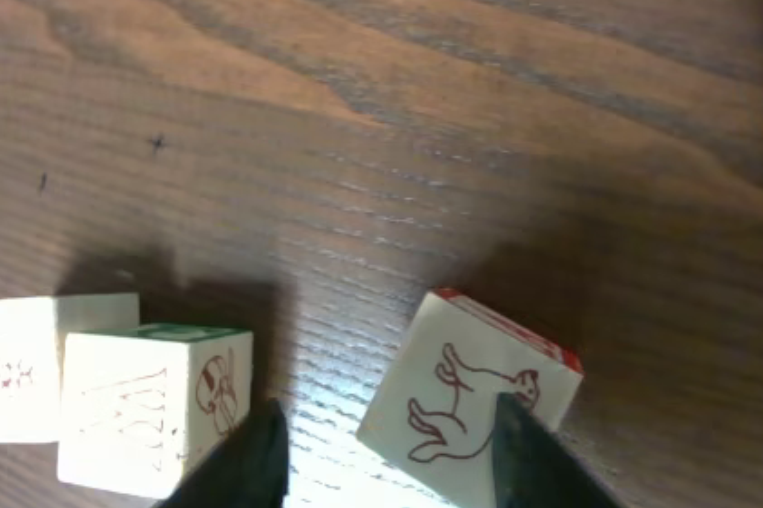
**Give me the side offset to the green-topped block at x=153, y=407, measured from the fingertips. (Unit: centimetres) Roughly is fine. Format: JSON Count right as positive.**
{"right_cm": -4}

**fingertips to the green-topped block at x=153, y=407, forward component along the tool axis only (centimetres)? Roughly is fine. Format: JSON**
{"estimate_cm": 2}

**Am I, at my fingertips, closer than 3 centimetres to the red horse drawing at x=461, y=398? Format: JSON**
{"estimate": true}

